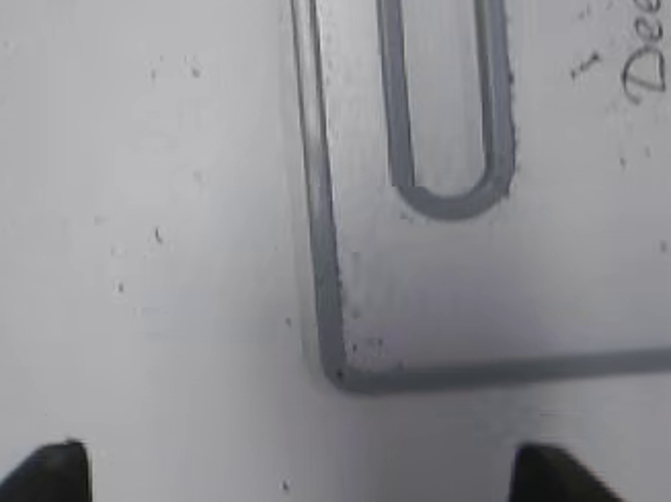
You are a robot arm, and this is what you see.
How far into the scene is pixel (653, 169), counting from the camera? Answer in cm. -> Measured from the camera, pixel (653, 169) is 33.3 cm away.
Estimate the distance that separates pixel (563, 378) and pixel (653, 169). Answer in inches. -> A string stretched from pixel (563, 378) to pixel (653, 169) would measure 2.9 in.
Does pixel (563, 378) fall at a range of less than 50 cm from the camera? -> yes
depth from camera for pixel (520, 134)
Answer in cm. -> Relative to the camera, pixel (520, 134) sits at a depth of 33.1 cm.
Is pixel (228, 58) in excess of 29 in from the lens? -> no
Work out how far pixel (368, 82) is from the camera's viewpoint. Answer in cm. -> Pixel (368, 82) has a depth from the camera of 32.9 cm.
